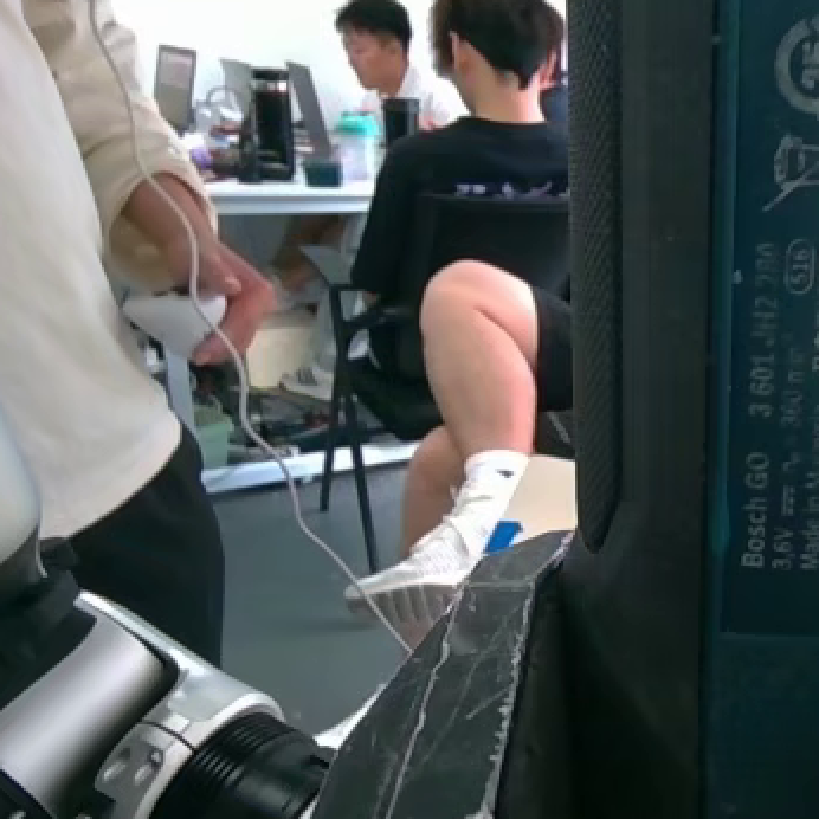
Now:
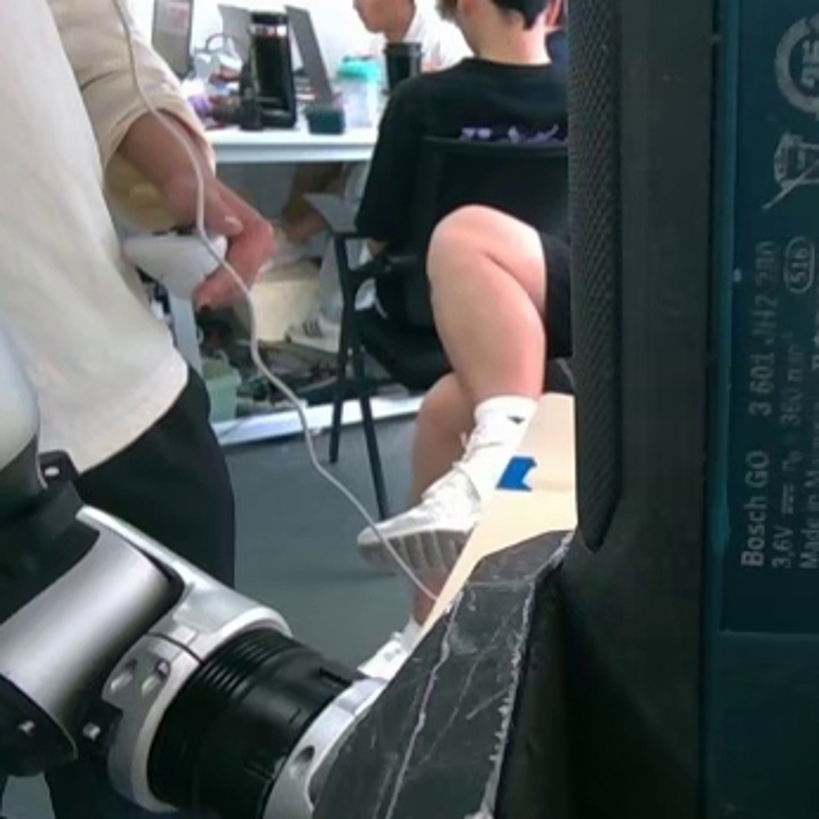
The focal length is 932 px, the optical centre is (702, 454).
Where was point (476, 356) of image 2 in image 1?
[468, 409]
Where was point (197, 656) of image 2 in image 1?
[190, 745]
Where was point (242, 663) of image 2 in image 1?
[235, 750]
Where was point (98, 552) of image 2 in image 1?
[94, 639]
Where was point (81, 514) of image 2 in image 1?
[79, 601]
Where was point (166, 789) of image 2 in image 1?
out of view
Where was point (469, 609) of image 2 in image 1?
on the gripper
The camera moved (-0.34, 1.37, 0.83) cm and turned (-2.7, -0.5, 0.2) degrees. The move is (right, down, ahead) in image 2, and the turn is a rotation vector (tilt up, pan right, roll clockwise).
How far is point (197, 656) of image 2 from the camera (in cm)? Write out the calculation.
Match in image 1: (190, 745)
Lens distortion: too large to triangulate
Depth by eye ≈ 25.9 cm
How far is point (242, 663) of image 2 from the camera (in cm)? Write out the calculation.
Match in image 1: (235, 750)
Lens distortion: small
With the camera's turn undone = (235, 750) rotated by (2.7, 0.5, -0.2) degrees = (252, 703)
Disparity in y = 703 - 663 = 40 px
Pixels from centre = 703 - 454 = 249 px
Depth = (focal length · move down - pixels from centre · move ahead) / disparity = (932 · 1.37 - 249 · 0.83) / 40 = (1276.84 - 206.67) / 40 = 1070.17 / 40 = 26.8 cm
